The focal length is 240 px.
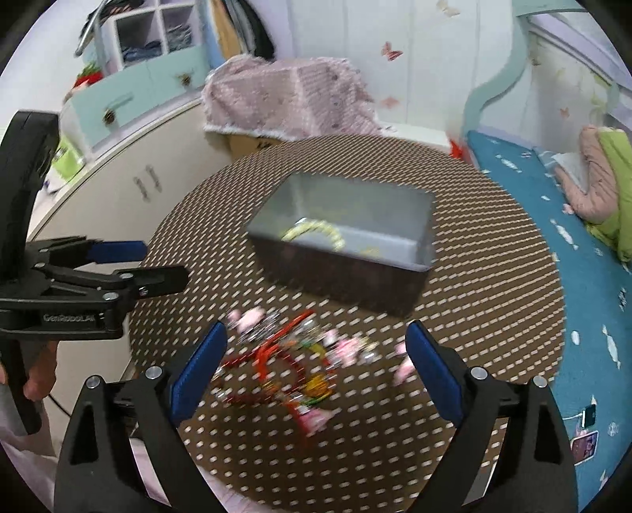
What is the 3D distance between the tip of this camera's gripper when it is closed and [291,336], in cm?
7.3

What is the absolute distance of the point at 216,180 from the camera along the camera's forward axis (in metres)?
0.386

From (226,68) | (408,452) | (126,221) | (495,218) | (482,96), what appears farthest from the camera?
(482,96)

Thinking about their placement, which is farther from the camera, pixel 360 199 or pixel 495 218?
pixel 495 218

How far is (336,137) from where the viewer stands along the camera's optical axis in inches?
17.77

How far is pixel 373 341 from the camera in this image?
0.185 metres

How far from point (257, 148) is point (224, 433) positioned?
115.2cm

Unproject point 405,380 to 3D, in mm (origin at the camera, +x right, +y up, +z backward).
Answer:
(68, -94, -160)

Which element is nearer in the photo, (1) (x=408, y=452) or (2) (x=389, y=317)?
(1) (x=408, y=452)

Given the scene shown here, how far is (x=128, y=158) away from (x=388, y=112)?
146.4 centimetres

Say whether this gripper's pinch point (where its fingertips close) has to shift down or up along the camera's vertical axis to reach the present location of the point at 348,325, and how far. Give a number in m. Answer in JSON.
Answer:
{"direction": "down", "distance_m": 0.020}

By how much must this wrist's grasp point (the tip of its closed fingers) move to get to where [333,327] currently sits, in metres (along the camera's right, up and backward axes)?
(0.014, -0.022, -0.068)

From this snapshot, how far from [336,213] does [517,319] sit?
0.222 meters

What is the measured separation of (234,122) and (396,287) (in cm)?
112.2

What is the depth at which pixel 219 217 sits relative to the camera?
1.029 feet

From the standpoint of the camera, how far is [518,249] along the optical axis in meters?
0.226

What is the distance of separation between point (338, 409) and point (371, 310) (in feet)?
0.285

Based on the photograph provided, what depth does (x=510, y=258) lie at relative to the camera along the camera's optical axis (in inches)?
8.62

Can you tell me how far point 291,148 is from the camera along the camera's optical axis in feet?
1.427

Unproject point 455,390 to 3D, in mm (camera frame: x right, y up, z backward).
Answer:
(46, -44, -62)

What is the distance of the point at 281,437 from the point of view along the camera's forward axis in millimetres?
139

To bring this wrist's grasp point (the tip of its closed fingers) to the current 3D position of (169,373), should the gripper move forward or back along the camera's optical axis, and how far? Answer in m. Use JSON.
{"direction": "back", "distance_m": 0.061}

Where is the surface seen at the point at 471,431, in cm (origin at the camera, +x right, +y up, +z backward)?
(4.2, -4.7, -4.2)

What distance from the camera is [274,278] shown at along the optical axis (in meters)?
0.219

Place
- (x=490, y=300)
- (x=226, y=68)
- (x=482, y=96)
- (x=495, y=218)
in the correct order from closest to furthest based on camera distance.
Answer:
(x=490, y=300) → (x=495, y=218) → (x=226, y=68) → (x=482, y=96)

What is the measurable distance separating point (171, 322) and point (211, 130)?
3.390 ft
